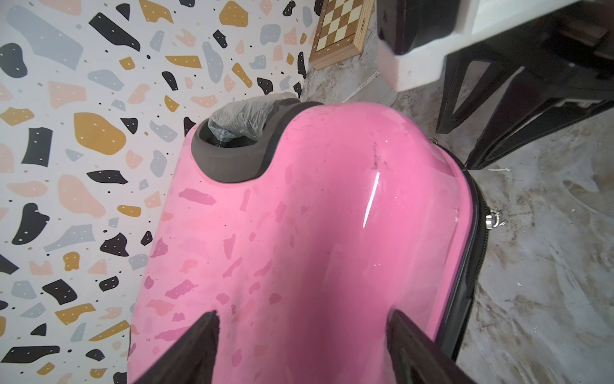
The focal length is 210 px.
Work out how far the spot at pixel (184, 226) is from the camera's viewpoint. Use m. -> 0.172
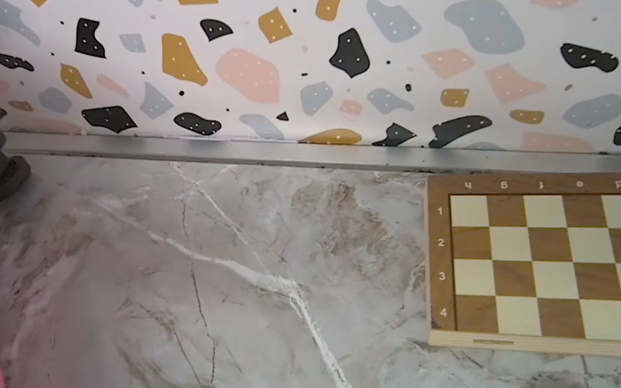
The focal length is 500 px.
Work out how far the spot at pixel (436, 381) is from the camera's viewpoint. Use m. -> 0.348
